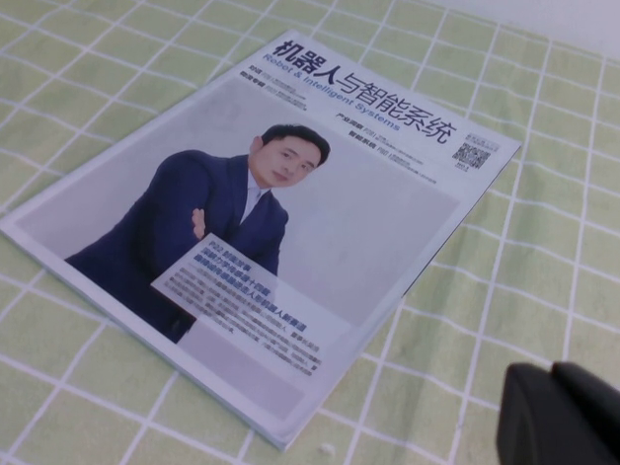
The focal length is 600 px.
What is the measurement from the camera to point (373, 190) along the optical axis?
412 mm

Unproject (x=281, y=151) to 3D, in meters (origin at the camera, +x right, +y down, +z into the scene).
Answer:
(-0.020, -0.057, 0.424)

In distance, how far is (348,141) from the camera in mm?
439

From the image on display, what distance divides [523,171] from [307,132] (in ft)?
0.529

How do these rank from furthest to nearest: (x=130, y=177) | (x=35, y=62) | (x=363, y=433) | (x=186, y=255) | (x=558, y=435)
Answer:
(x=35, y=62) > (x=130, y=177) > (x=186, y=255) > (x=363, y=433) > (x=558, y=435)

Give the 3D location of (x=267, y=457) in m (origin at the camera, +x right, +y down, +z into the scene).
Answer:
(-0.021, 0.109, 0.290)

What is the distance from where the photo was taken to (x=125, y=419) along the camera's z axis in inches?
11.56

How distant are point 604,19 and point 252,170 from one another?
35.4cm

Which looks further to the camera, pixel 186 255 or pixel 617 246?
pixel 617 246

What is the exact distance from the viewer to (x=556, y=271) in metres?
0.386

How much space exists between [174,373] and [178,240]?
8.7 cm

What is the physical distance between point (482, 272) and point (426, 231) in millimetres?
44

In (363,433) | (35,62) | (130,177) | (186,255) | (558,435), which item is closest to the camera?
(558,435)

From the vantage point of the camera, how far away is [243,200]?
390mm

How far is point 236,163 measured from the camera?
0.411 metres

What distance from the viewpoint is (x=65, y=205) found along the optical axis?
0.369 metres

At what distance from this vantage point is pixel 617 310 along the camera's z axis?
1.221 ft

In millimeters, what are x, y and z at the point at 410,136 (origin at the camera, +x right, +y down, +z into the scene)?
(75, -72, 453)

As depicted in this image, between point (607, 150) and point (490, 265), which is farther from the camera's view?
point (607, 150)

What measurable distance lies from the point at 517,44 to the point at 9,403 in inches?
19.36

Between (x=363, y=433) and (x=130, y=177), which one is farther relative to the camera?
(x=130, y=177)

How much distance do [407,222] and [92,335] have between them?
0.206 meters

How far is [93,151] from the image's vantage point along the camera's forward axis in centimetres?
40.2
